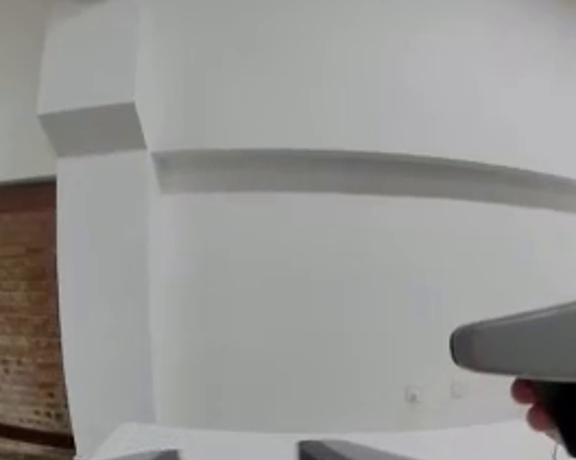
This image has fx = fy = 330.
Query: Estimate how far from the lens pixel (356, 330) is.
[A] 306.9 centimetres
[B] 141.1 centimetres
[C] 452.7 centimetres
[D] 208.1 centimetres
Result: [B] 141.1 centimetres
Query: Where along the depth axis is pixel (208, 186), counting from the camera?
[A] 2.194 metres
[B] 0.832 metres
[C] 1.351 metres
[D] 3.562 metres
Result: [C] 1.351 metres
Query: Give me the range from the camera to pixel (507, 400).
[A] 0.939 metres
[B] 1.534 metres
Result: [B] 1.534 metres
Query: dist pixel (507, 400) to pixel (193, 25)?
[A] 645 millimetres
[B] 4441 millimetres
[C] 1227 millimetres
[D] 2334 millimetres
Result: [D] 2334 millimetres
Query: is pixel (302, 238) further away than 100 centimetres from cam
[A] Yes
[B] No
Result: [A] Yes
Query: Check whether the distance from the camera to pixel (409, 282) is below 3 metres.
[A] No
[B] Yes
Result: [B] Yes
